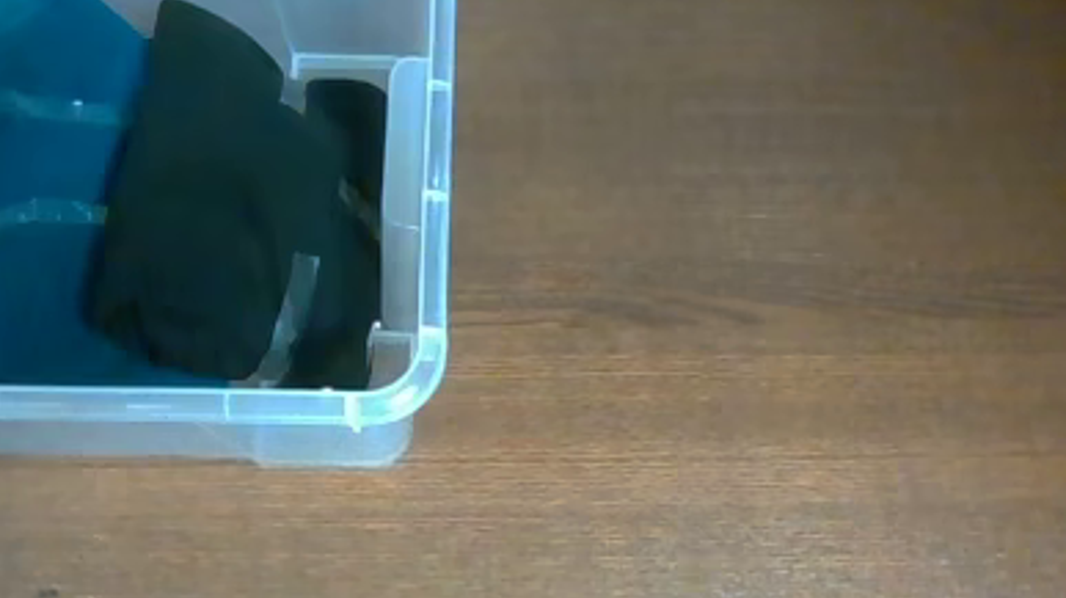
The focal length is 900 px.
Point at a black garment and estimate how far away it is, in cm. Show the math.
Position in the image: (230, 180)
Endpoints: (120, 169), (341, 228)
Size in the image = sqrt((341 - 120)^2 + (228 - 169)^2) = 229 px
True size ≈ 9.5 cm
Depth = focal length * true size / size in the image = 900 * 9.5 / 229 = 37.3 cm
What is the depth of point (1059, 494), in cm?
45.0
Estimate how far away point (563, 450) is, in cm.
44.6
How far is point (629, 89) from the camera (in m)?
0.523
